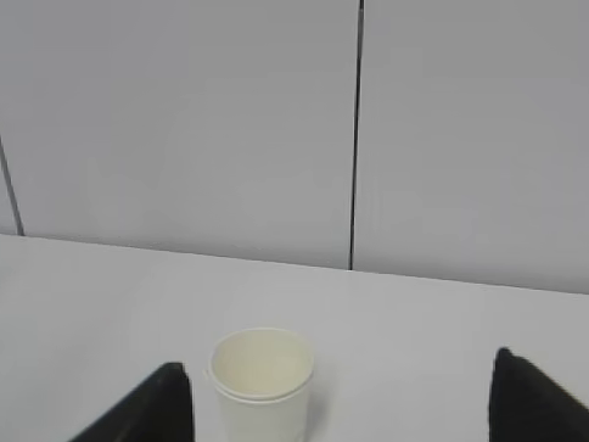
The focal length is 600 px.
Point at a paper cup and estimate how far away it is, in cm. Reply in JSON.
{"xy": [259, 370], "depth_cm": 45.4}
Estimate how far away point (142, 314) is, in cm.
60.4
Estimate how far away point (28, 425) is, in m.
0.473
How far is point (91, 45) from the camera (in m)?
0.629
